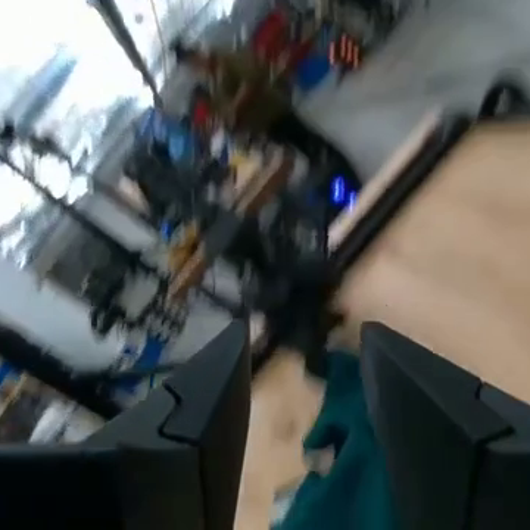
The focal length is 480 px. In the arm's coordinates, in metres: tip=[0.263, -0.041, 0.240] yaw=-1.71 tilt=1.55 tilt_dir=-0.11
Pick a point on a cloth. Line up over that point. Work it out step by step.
Cloth: pixel (345, 498)
Where the gripper would land: right of the image
Error right in the image ≈ -0.195 m
Error up in the image ≈ 0.227 m
Image right, in the arm's axes = (cos(yaw), sin(yaw)) = (cos(-1.71), sin(-1.71)) = (-0.139, -0.990)
Image up, in the arm's axes = (-sin(yaw), cos(yaw)) = (0.990, -0.139)
Move = error right × image right + error up × image up = -0.195 × (-0.139, -0.990) + 0.227 × (0.990, -0.139) = (0.252, 0.161) m
Goal = tip + move = (0.263, -0.041) + (0.252, 0.161) = (0.515, 0.120) m
Distance to move = √(0.252² + 0.161²) = 0.299 m
Lined up already (within 0.02 m)? 0.299 ≥ 0.02, so no
